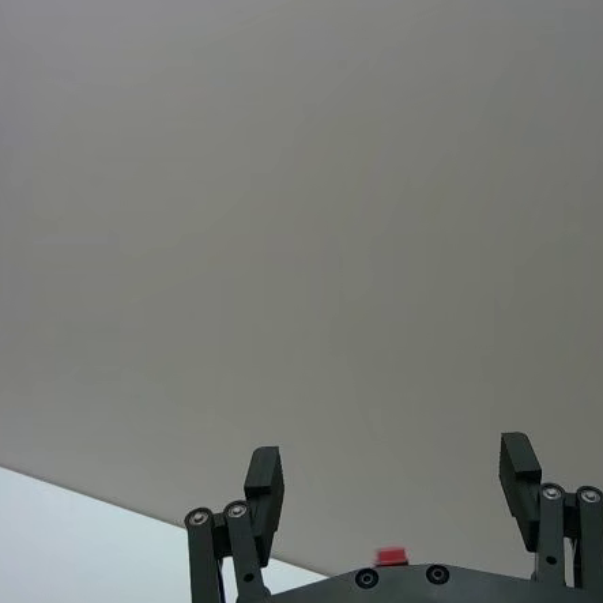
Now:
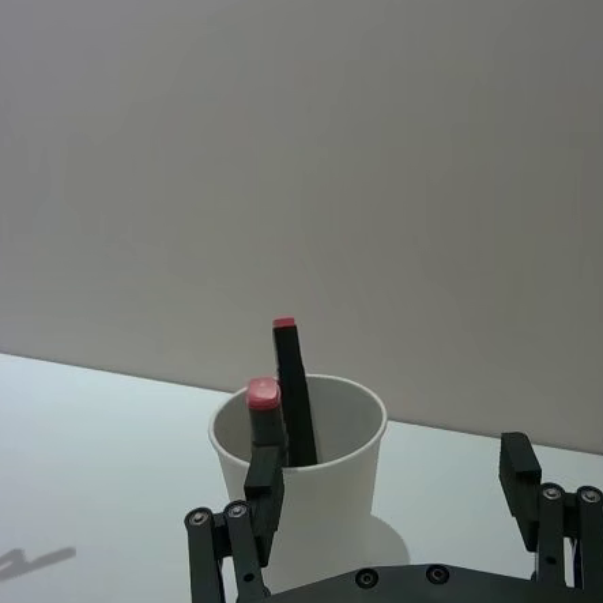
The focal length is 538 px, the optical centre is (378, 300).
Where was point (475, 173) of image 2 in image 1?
out of view
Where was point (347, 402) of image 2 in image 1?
out of view
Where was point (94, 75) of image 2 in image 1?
[183, 197]
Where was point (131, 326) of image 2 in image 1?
[195, 475]
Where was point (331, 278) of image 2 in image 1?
[442, 448]
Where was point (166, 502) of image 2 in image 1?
out of view
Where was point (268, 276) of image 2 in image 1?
[362, 437]
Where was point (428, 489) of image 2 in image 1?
out of view
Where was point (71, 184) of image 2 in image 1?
[147, 311]
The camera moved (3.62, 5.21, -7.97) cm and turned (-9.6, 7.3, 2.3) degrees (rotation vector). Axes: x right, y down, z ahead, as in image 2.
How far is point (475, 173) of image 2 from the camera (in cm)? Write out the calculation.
Match in image 1: out of view, so can't triangulate
Depth ≈ 36.9 cm
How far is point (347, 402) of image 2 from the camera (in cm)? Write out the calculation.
Match in image 1: out of view, so can't triangulate
Depth ≈ 29.4 cm
